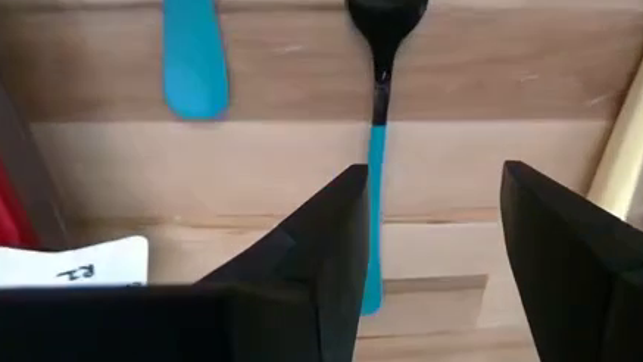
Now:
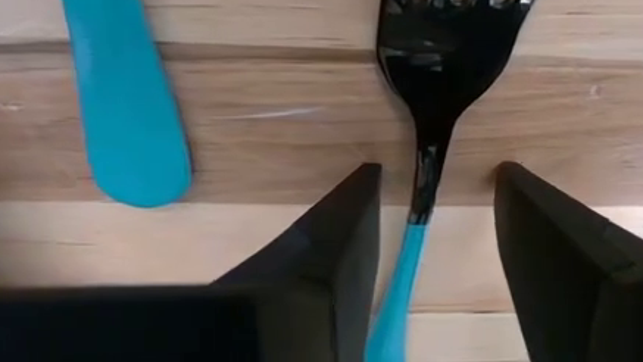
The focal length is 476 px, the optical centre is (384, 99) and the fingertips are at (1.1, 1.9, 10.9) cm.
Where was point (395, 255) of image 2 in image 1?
[365, 154]
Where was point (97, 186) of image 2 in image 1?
[168, 107]
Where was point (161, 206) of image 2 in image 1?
[208, 122]
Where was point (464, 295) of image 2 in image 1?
[423, 204]
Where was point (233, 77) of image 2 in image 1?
[259, 24]
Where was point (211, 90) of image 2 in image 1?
[245, 34]
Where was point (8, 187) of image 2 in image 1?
[112, 111]
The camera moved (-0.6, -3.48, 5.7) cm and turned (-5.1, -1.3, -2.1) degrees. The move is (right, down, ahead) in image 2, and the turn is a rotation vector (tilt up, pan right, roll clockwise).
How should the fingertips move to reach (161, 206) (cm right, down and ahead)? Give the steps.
Same point in image 1: (208, 122)
Lens distortion: small
Without the rotation = (208, 122) rotated by (5.1, 1.3, 2.1) degrees = (220, 73)
Shift in y = 73 - 206 = -133 px
Pixels from centre = 73 - 99 = -26 px
Depth = (focal length · move down - pixels from centre · move ahead) / shift = (476 · (-3.48) - (-26) · 5.7) / (-133) = (-1656.48 - (-148.2)) / (-133) = -1508.28 / (-133) = 11.3 cm
Right of the camera = (x - centre x) · depth / focal length = (161 - 384) · 11.3 / 476 = -5.3 cm
Down from the camera = (y - centre y) · depth / focal length = (206 - 99) · 11.3 / 476 = 2.5 cm
Offset = (right, down, depth) - fingertips = (-5.3, 2.5, 11.3) - (1.1, 1.9, 10.9) = (-6.4, 0.6, 0.4) cm
If I closed now, would that point be between the fingertips? no
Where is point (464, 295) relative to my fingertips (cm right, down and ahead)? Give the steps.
Same point in image 1: (423, 204)
Lens distortion: small
Without the rotation = (423, 204) rotated by (5.1, 1.3, 2.1) degrees = (430, 162)
Shift in y = 162 - 295 = -133 px
Pixels from centre = 162 - 99 = 63 px
Depth = (focal length · move down - pixels from centre · move ahead) / shift = (476 · (-3.48) - 63 · 5.7) / (-133) = (-1656.48 - 359.1) / (-133) = -2015.58 / (-133) = 15.2 cm
Right of the camera = (x - centre x) · depth / focal length = (464 - 384) · 15.2 / 476 = 2.6 cm
Down from the camera = (y - centre y) · depth / focal length = (295 - 99) · 15.2 / 476 = 6.3 cm
Offset = (right, down, depth) - fingertips = (2.6, 6.3, 15.2) - (1.1, 1.9, 10.9) = (1.5, 4.4, 4.3) cm
If I closed now, would that point be between the fingertips? no
